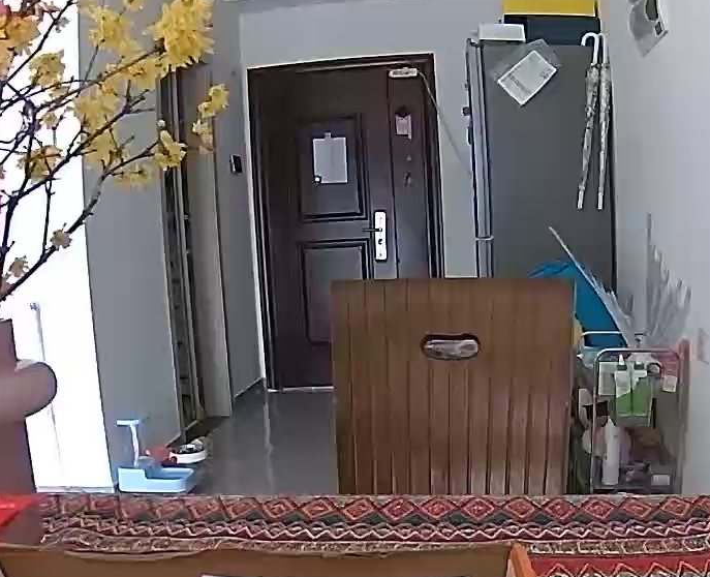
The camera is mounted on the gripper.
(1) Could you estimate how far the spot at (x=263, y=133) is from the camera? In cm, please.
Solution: 489.6 centimeters.
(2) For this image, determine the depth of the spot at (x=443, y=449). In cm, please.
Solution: 121.4 centimeters.
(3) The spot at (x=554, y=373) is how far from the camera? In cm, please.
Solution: 117.8 centimeters.
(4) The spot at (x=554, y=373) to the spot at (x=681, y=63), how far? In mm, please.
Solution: 1200 millimeters.
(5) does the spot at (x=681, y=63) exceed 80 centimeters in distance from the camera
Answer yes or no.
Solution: Yes.
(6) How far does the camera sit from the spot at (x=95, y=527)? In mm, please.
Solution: 637 millimeters.
